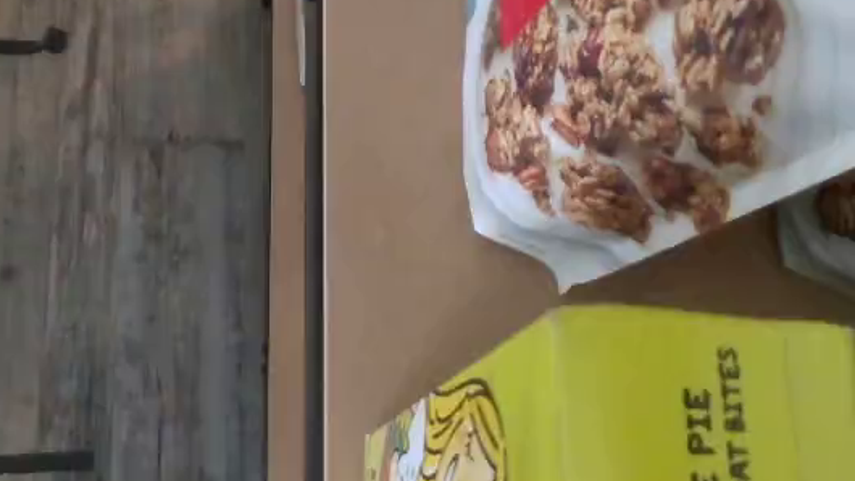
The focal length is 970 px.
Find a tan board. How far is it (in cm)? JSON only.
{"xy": [404, 221], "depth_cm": 30.8}
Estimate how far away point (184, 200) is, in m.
1.059
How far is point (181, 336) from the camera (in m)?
1.018
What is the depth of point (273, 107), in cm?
102.7
